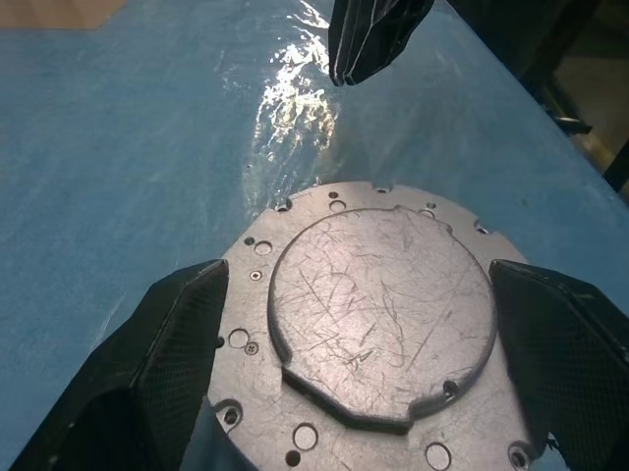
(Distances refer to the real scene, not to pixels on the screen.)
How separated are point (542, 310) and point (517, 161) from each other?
0.16m

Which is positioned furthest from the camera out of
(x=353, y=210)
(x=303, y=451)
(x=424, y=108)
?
(x=424, y=108)

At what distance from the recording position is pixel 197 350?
8.1 centimetres

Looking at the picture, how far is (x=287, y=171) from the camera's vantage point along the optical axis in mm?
199

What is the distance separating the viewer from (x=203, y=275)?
88mm

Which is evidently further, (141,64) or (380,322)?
(141,64)

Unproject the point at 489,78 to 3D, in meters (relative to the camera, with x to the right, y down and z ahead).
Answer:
(0.130, -0.125, 0.288)

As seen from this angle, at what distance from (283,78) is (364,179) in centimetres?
11.9

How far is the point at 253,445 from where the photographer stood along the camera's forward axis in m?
0.08

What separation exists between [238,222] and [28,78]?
0.21m

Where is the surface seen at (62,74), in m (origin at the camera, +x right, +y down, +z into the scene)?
(-0.180, -0.118, 0.263)

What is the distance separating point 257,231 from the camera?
4.54 inches

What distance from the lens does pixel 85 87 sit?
0.25 m

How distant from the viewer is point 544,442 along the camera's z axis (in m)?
0.08

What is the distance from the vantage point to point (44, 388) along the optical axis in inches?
4.77

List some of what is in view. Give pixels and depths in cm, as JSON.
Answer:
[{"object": "lid", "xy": [383, 313], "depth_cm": 9.3}]

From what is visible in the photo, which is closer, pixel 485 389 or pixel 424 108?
pixel 485 389

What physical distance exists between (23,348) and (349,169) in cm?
15.8
